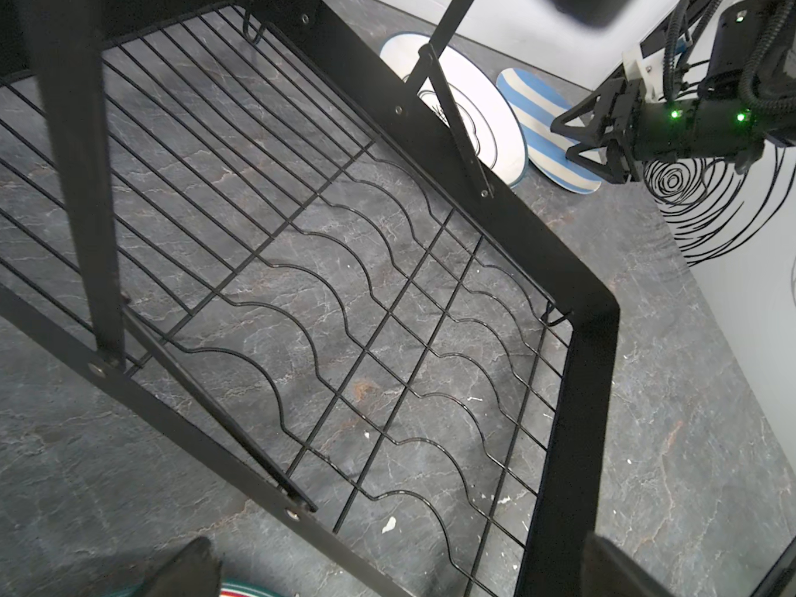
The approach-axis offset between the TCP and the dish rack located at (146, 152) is 20.9 centimetres.
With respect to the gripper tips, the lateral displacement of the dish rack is 16.3 centimetres to the left.
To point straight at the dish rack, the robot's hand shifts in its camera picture up.
